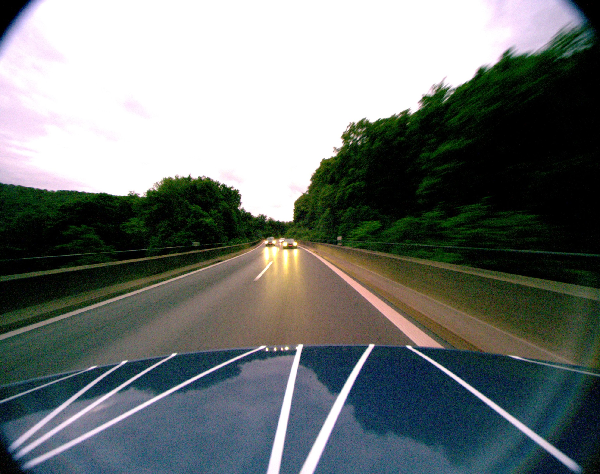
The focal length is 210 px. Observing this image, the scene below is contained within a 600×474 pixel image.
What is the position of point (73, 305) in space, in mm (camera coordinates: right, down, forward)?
(-5942, 1715, 5490)

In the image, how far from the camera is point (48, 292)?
520cm

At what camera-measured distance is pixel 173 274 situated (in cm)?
996

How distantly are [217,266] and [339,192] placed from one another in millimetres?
42898

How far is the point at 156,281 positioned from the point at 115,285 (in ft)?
4.79

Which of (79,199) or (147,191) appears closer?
(147,191)

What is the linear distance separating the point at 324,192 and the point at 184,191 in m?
40.7

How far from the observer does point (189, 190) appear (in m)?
59.9

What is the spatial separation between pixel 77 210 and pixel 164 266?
3495 inches

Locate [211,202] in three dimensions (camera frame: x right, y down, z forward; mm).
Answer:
(-27142, -11049, 63873)

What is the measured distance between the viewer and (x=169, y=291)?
7.29 metres

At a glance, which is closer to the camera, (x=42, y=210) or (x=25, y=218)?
(x=25, y=218)

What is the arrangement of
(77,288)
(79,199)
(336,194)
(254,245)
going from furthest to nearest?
(79,199) → (336,194) → (254,245) → (77,288)

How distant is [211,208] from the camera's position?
61.4 m

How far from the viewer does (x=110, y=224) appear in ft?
230

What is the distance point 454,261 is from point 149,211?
216 ft

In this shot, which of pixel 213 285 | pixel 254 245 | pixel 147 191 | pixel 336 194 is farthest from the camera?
pixel 147 191

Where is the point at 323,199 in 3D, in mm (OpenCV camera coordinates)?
(7094, -12624, 67573)

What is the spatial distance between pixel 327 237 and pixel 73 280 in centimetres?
4849

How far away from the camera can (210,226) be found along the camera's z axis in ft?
182

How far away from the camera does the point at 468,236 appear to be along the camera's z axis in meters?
16.6

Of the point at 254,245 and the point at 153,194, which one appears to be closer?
the point at 254,245

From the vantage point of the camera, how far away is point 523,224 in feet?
45.8
